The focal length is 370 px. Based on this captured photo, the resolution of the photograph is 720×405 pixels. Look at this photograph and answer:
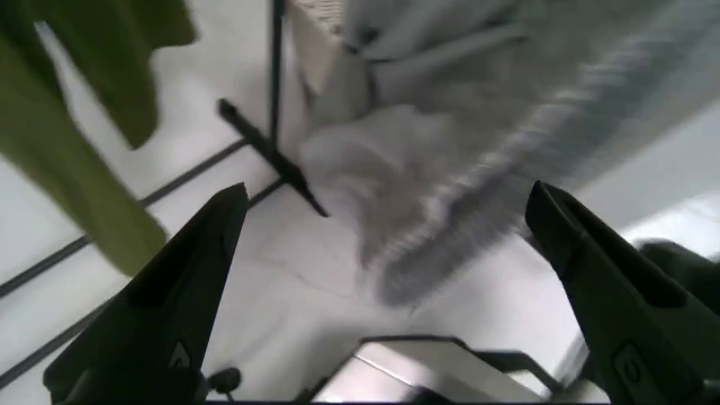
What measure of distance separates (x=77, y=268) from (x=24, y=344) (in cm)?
14.6

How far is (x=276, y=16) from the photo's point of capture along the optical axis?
57.3 cm

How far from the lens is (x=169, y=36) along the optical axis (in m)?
0.482

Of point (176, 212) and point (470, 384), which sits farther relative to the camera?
point (176, 212)

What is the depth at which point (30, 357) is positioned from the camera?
2.086 ft

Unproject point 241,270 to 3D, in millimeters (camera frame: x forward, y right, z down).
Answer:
(780, -242, 145)

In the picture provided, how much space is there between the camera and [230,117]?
3.019ft

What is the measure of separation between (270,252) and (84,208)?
0.507 m

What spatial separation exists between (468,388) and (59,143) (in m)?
0.550

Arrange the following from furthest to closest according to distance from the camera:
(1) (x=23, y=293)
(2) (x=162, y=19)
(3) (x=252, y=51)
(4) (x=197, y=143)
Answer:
1. (3) (x=252, y=51)
2. (4) (x=197, y=143)
3. (1) (x=23, y=293)
4. (2) (x=162, y=19)

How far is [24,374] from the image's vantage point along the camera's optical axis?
2.049ft

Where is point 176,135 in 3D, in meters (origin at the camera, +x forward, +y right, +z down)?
(0.895, -0.437, -0.163)

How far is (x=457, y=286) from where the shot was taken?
2.872 feet

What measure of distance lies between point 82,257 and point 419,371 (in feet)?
2.224

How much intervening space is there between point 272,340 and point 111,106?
1.703 ft

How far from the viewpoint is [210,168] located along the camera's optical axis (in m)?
0.871

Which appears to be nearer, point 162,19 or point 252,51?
point 162,19

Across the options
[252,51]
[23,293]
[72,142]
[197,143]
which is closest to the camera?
[72,142]

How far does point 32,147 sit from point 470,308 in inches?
32.80

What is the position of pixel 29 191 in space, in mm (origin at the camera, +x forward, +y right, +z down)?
(755, -673, -21)

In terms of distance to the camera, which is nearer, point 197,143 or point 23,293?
point 23,293

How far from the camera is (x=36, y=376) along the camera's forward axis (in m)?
0.624

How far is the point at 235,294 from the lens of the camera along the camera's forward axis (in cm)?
75.8
